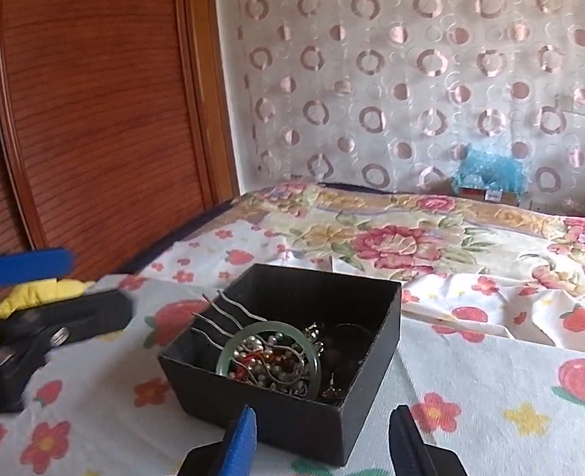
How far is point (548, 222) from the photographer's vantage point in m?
1.09

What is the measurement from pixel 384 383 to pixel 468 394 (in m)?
0.06

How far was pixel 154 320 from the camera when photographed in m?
0.37

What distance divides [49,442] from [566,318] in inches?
31.91

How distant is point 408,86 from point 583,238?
120.0cm

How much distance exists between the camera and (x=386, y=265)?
97.4 cm

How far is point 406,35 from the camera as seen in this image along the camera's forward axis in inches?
68.14

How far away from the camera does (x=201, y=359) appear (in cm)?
26.5

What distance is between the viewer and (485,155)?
178.4 cm

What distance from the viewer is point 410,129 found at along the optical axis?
1930 mm

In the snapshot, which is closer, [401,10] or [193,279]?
[193,279]

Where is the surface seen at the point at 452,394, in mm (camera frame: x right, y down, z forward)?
(112, 105, 236)

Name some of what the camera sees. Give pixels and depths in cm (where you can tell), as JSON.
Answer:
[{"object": "bangle", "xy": [272, 353]}, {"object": "hairpins", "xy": [220, 312], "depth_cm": 28.6}]

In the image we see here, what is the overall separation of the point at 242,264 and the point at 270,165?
4.816 ft

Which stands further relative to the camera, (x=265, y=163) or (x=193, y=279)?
(x=265, y=163)

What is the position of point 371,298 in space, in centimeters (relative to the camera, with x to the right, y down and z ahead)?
(5.8, 4.4, 28.1)

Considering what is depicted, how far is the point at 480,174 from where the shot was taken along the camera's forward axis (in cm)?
175.5

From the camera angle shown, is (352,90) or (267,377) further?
(352,90)
